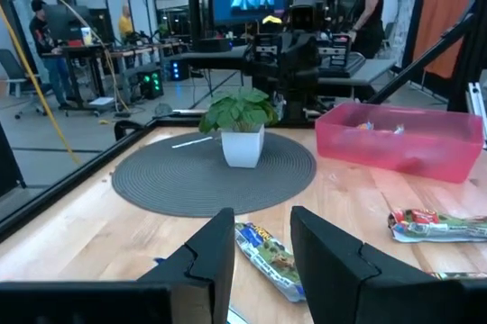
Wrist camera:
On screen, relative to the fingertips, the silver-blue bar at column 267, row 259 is lower.
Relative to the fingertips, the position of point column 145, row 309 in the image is lower.
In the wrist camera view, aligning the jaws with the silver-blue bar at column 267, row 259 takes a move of 2.5 cm to the right and 14.3 cm down.
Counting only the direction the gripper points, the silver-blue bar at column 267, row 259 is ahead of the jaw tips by 15.8 cm.
